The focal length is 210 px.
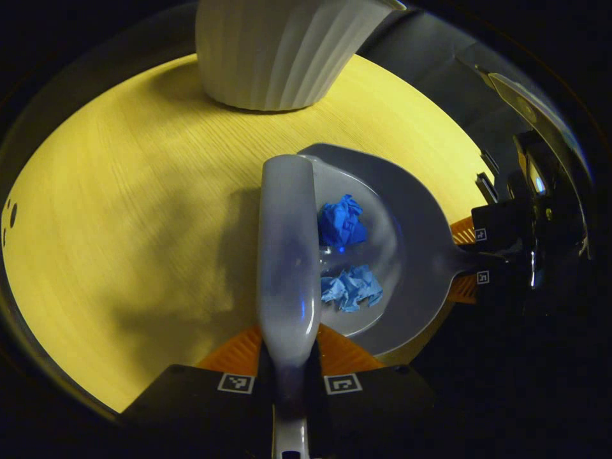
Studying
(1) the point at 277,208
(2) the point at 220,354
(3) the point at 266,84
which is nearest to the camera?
(2) the point at 220,354

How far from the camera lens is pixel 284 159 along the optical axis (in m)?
0.140

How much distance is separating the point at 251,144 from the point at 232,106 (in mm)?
82

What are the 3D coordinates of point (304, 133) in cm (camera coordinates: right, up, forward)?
(0.0, 13.0, 21.8)

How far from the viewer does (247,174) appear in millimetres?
186

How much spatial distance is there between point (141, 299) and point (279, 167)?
0.181 meters

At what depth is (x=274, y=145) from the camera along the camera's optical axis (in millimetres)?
204

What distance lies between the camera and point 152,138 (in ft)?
0.548

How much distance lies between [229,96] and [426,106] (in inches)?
14.88

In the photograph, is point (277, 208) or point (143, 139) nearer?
point (277, 208)

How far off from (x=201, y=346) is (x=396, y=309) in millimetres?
189

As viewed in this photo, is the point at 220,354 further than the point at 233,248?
No

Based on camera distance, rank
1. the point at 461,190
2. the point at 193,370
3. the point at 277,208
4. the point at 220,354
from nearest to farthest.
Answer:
the point at 193,370
the point at 220,354
the point at 277,208
the point at 461,190

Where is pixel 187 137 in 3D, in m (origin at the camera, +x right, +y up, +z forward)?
(-0.131, 0.120, 0.180)

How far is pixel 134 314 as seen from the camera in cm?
12.6

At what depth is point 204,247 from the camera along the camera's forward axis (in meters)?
0.160

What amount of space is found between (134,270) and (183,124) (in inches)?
7.65

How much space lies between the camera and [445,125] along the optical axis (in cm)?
27.9

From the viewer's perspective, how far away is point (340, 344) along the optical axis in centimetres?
10.3

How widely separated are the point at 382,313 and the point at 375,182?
0.503 feet

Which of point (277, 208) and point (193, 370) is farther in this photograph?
point (277, 208)

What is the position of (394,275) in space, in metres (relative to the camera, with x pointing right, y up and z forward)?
(0.093, -0.053, 0.192)

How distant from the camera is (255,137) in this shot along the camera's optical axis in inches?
7.92
